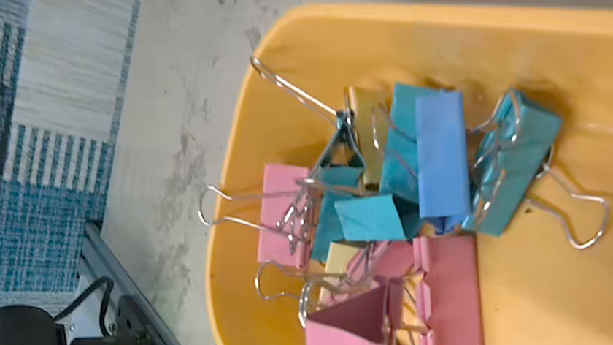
Operator: I'm curious how wide the blue clip @ <514, 149> is. Answer in centimetres.
Robot: 2.4 centimeters
Operator: What's the span of the blue clip @ <514, 149> along its longest direction? Answer in centimetres.
Robot: 5.2 centimeters
Operator: Roughly how far is the pink clip @ <445, 256> from the blue clip @ <514, 149> in the actual scene? Answer in centimetres.
Robot: 5.3 centimeters
